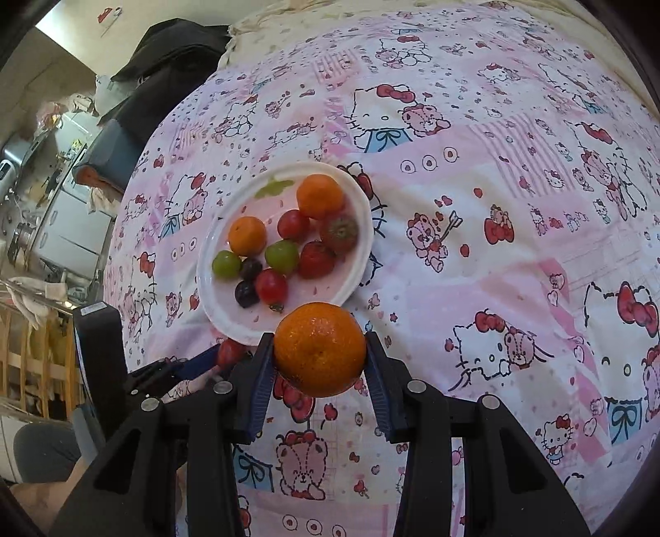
the red tomato seen at (292, 224)_width: 31 mm
the red tomato seen at (292, 224) observed depth: 239 mm
distance from camera to the white fruit-filled plate: 232 mm
